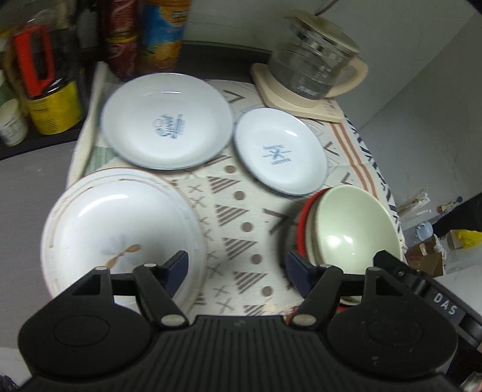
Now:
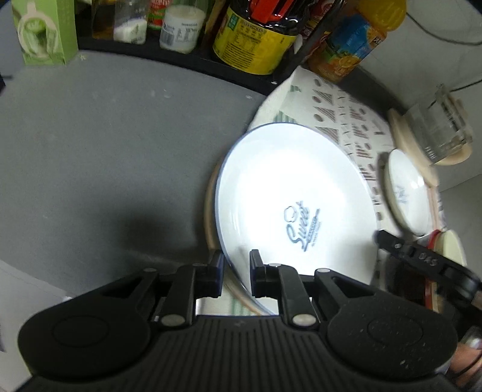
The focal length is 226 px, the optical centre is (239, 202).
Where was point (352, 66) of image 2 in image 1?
[174, 51]
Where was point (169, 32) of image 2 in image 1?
[3, 134]
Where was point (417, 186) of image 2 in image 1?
[301, 135]
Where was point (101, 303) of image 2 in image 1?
on the gripper
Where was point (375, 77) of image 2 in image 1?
[222, 43]
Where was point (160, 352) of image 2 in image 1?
on the gripper
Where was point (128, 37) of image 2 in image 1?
out of view
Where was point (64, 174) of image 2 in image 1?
out of view
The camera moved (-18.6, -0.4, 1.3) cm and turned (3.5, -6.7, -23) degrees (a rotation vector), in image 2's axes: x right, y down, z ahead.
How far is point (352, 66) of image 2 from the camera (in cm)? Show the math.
Match in image 1: (174, 51)
Lens distortion: too large to triangulate
Depth by eye ~ 33.2 cm
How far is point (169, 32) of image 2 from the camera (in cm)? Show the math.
Match in image 1: (3, 134)
Lens distortion: too large to triangulate
Depth by eye ~ 22.1 cm
